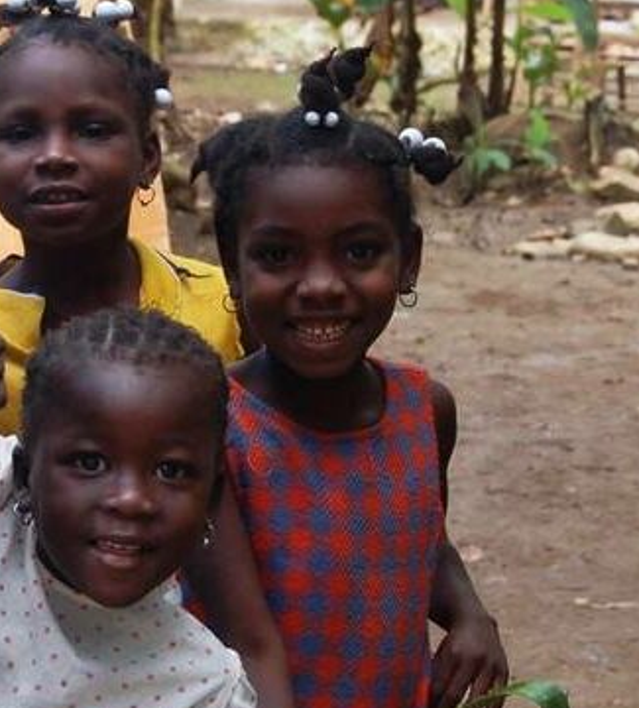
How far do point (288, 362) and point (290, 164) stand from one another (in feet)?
0.71

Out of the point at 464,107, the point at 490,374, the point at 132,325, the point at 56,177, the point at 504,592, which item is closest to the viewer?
the point at 132,325

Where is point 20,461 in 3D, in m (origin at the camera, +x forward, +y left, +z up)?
(2.10, 0.29, -0.11)

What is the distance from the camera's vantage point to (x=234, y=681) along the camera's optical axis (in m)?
2.13

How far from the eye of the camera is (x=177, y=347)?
6.71 ft

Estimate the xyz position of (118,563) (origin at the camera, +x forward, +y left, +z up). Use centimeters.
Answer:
(199, 19, -19)

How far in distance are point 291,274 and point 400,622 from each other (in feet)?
1.33

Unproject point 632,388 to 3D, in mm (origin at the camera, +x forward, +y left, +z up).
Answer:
(7113, -1029, -113)

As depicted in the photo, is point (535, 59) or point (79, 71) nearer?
point (79, 71)

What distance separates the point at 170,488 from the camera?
2016 millimetres

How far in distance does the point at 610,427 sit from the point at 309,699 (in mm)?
4402

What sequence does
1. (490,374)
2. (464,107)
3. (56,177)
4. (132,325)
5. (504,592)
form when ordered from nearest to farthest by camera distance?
(132,325), (56,177), (504,592), (490,374), (464,107)

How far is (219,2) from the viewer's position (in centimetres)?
1534

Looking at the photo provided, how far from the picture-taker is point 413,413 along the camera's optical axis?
7.97 ft

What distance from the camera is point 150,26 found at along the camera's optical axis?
9.44 meters

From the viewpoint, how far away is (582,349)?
7.65 meters

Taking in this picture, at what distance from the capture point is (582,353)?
7.59m

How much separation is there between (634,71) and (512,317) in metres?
6.07

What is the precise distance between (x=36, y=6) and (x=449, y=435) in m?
0.72

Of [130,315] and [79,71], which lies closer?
[130,315]

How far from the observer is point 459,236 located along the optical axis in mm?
9568

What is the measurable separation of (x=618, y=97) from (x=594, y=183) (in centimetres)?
227

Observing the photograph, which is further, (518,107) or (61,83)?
(518,107)
